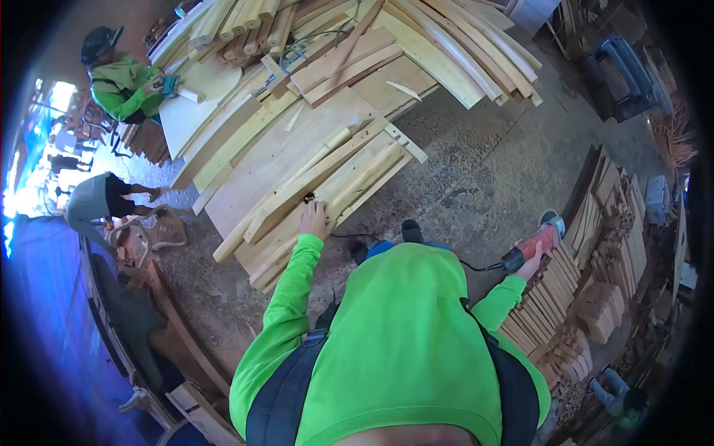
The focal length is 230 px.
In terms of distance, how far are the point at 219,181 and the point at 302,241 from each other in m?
0.482

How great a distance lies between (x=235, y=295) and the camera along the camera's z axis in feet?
5.293

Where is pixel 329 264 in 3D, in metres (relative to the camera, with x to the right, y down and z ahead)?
(-0.173, 0.331, 1.505)

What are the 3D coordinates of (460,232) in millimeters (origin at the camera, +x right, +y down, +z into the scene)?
(683, 110, 1375)

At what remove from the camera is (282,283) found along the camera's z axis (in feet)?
1.614

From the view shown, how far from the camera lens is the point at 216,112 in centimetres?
78.3

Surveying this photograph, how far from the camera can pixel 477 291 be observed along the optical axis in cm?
144.1

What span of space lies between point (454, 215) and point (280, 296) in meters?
1.239

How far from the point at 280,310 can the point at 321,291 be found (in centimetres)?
115.3

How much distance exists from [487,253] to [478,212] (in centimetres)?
29.2

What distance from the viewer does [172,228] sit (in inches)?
67.06

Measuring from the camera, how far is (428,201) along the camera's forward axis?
4.676ft

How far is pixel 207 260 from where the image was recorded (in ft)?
5.401

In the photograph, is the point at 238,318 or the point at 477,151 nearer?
the point at 477,151

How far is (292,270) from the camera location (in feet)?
1.719

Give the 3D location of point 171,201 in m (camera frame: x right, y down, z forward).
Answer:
(-1.829, -0.143, 1.719)

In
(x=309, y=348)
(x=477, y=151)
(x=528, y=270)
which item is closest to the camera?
(x=309, y=348)

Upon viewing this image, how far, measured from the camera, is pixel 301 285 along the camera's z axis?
502 millimetres

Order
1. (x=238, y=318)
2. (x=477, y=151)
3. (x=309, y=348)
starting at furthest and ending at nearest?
1. (x=238, y=318)
2. (x=477, y=151)
3. (x=309, y=348)

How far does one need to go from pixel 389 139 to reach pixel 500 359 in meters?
0.649

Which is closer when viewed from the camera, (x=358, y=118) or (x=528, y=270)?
(x=528, y=270)

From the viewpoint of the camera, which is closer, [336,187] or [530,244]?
[530,244]

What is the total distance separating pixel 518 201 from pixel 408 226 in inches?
32.86
